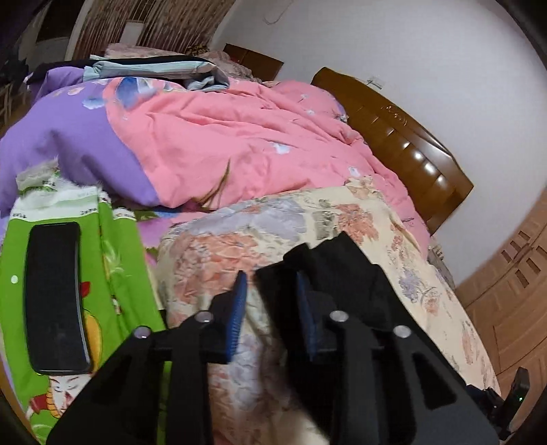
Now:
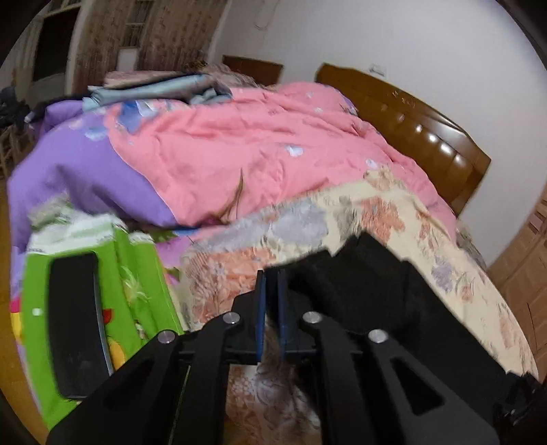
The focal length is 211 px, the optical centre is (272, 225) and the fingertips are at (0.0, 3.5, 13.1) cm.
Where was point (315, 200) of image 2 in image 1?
[296, 199]
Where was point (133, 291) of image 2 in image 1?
[113, 266]
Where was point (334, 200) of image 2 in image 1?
[314, 202]
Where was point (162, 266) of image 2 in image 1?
[142, 245]
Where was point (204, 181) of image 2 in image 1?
[192, 166]
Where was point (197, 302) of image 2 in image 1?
[178, 281]
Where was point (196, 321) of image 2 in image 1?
[175, 299]
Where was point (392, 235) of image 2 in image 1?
[365, 242]
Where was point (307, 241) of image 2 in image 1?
[286, 235]
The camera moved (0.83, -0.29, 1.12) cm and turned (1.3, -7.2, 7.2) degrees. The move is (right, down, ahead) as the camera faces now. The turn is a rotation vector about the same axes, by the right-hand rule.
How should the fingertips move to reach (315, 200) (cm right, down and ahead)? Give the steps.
In image 1: (296, 199)
Lens distortion: small
With the camera's turn undone = (296, 199) rotated by (-1.3, 7.2, -7.2) degrees = (320, 199)
Disparity in x = 320 − 315 = 5 px, too small to triangulate
Depth ≈ 25.0 cm
Right of the camera = (x − centre x) × depth ÷ focal length = (315 − 272) × 25.0 ÷ 211 = 5.1 cm
Down from the camera = (y − centre y) × depth ÷ focal length = (200 − 225) × 25.0 ÷ 211 = -3.0 cm
Offset = (right, down, depth) − fingertips = (5.1, -3.0, 25.0) − (0.0, 3.5, 13.1) = (5.1, -6.5, 11.9) cm
Would the fingertips close on that exact spot? no
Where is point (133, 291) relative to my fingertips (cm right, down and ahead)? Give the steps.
In image 1: (113, 266)
Lens distortion: too large to triangulate
Depth ≈ 18.0 cm
Right of the camera ≈ -14.7 cm
Down from the camera ≈ 7.0 cm
Offset = (right, down, depth) − fingertips = (-14.7, 7.0, 18.0) − (0.0, 3.5, 13.1) = (-14.7, 3.5, 4.9) cm
Would the fingertips close on that exact spot? no
